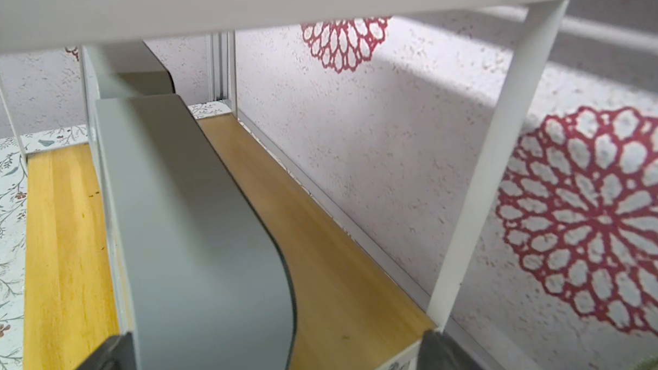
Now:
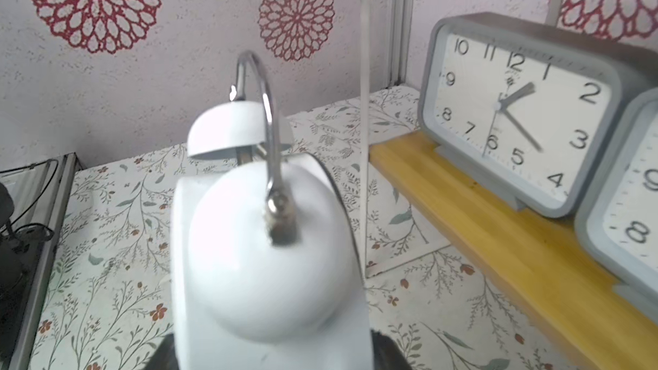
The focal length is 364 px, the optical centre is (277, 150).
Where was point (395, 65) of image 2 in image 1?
[217, 83]
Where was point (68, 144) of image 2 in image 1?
out of view
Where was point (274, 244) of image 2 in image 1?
out of view
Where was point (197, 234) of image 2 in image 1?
moved
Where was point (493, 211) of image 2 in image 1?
[86, 220]
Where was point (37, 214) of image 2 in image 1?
out of view
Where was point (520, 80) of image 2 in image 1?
hidden
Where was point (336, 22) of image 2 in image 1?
hidden
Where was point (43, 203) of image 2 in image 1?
out of view
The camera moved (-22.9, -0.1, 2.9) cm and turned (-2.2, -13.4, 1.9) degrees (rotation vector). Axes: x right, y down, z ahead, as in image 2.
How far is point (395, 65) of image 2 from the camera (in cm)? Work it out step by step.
Same point in image 1: (217, 83)
Lens distortion: small
Corrected for the turn = (217, 83) rotated by (2.2, 13.4, -1.9) degrees = (300, 70)
Disparity in x = 300 − 395 = -95 px
Pixels from centre = 300 − 277 = 23 px
Depth = (focal length × move right − pixels from centre × move ahead) / disparity = (364 × (-22.9) − 23 × 2.9) / (-95) = (-8335.6 − 66.7) / (-95) = -8402.3 / (-95) = 88.4 cm
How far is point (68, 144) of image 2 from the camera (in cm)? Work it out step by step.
Same point in image 1: out of view, so can't triangulate
Depth ≈ 72.9 cm
